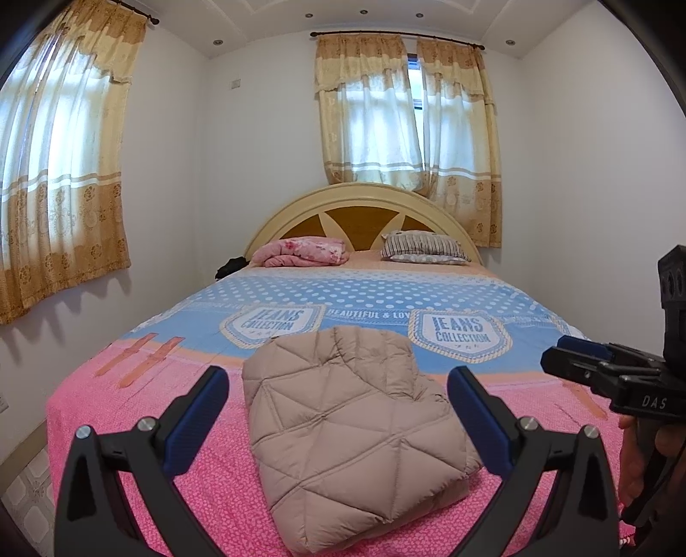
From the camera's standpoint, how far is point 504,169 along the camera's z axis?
5.525 ft

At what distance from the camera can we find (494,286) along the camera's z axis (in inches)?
44.81

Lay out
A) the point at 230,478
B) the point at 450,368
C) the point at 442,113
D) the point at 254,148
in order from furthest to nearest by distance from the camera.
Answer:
the point at 254,148 → the point at 442,113 → the point at 450,368 → the point at 230,478

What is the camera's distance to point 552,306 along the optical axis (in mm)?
1625

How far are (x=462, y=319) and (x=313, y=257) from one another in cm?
96.6

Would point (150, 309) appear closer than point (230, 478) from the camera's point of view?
No

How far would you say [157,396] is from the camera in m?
0.417

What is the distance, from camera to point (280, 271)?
1.437 metres

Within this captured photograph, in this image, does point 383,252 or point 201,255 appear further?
point 201,255

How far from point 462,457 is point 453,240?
1867mm

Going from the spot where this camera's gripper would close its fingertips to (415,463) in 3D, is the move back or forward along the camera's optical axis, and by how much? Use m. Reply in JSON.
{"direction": "forward", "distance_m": 0.082}

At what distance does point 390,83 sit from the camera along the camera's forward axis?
1.592m

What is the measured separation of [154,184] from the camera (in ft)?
4.871

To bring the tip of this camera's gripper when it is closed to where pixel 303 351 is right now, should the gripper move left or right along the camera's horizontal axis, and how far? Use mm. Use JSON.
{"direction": "left", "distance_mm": 48}

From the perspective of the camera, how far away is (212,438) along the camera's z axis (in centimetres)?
34.3

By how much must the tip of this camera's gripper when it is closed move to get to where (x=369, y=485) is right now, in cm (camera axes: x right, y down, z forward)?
(3.3, 14.9, 6.7)

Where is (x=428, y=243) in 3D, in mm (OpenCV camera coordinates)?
(635, -330, 1689)

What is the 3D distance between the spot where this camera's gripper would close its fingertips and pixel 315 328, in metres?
0.635

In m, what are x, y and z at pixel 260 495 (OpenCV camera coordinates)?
(-0.097, 0.263, 0.254)

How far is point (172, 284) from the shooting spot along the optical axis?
1.833 m

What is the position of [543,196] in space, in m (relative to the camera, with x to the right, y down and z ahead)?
(1.773, -0.820, 1.602)

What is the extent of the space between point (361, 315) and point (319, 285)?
377 mm

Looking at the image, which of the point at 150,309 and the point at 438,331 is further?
the point at 150,309

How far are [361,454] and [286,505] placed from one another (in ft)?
0.315

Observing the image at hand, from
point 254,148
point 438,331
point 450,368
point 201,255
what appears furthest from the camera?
point 201,255

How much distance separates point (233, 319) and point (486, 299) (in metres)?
0.996

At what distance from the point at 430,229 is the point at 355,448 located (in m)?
1.909
